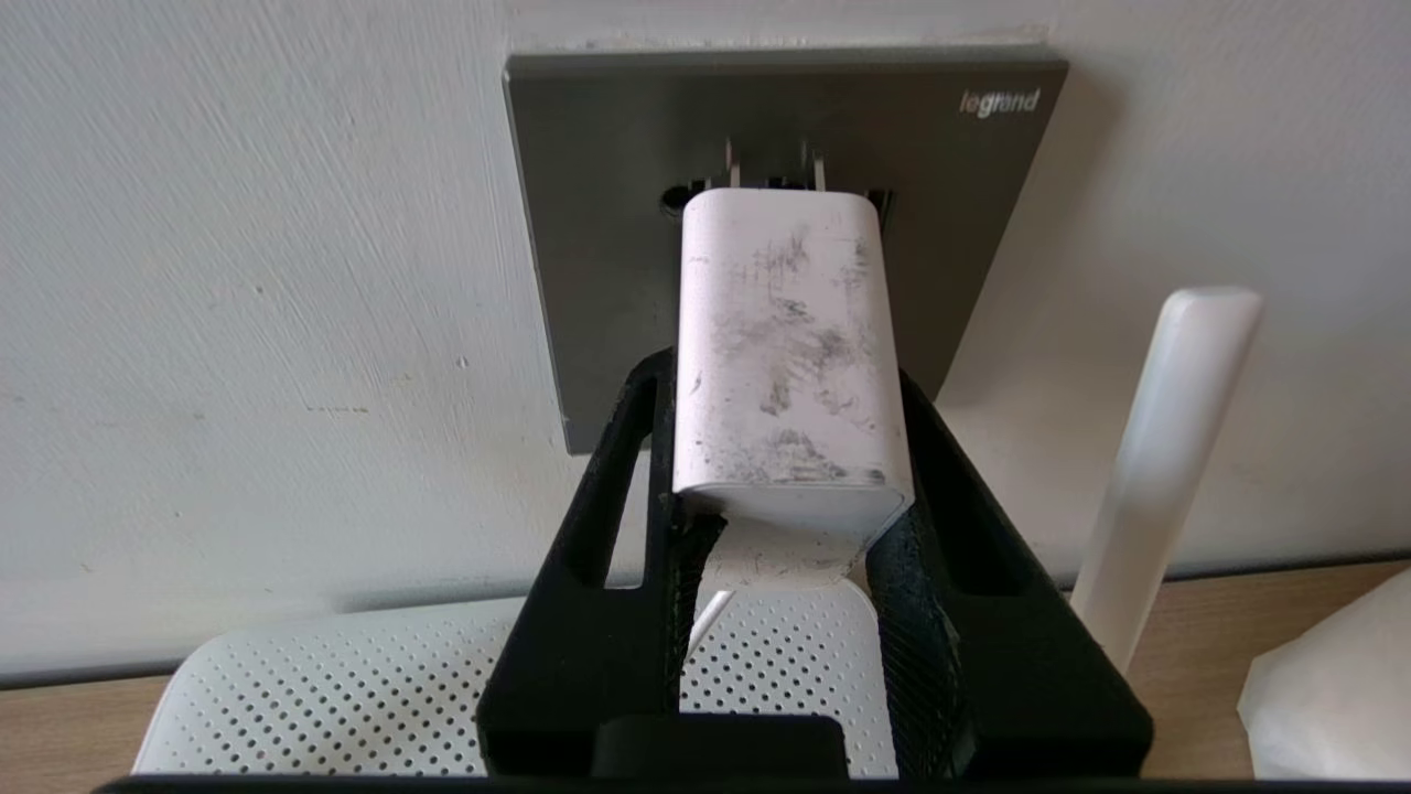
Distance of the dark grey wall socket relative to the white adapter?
1.8 inches
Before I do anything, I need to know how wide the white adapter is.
1.2 inches
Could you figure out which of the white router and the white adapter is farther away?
the white router
